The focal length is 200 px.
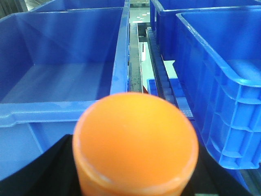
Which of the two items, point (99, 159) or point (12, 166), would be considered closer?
point (99, 159)

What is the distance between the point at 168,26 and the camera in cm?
60.7

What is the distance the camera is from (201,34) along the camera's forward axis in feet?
1.979

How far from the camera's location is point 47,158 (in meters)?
0.083

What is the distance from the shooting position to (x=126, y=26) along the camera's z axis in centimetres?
40.6

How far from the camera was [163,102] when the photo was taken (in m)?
0.088

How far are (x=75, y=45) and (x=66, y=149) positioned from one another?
0.567 metres

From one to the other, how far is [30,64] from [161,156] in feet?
2.142

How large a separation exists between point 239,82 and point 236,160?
14.2cm

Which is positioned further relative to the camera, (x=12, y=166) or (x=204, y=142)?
(x=204, y=142)

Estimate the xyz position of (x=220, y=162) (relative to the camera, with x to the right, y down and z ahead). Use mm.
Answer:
(151, 115, 320)

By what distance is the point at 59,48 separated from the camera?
0.629 metres

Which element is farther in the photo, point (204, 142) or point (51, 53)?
point (51, 53)

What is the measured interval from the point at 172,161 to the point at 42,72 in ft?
2.027

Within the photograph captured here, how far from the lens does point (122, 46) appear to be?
1.046 ft

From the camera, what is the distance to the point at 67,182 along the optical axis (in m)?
0.075

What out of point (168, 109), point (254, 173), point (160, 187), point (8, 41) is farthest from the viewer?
point (8, 41)

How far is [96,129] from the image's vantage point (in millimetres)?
76

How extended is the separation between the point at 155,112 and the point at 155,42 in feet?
2.478

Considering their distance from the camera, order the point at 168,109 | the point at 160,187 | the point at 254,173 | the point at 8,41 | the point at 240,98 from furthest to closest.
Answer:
the point at 8,41 → the point at 254,173 → the point at 240,98 → the point at 168,109 → the point at 160,187

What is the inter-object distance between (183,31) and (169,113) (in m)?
0.455

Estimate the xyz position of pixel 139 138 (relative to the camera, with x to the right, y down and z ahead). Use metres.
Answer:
(0.005, 0.018, 0.073)

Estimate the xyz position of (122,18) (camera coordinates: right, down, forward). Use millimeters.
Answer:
(-4, -161, 460)
